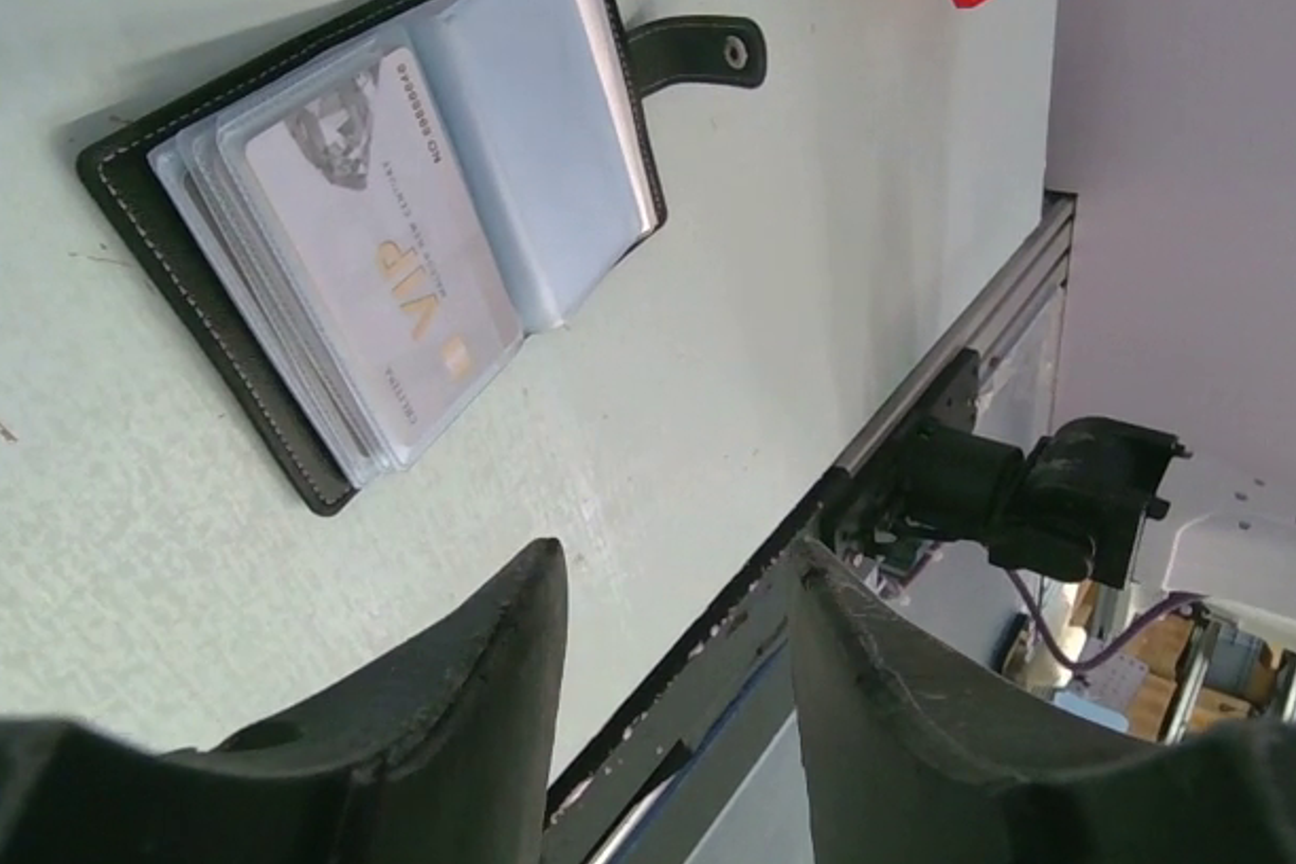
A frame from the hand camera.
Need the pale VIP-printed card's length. approx. 8.5 cm
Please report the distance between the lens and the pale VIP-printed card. approx. 20.9 cm
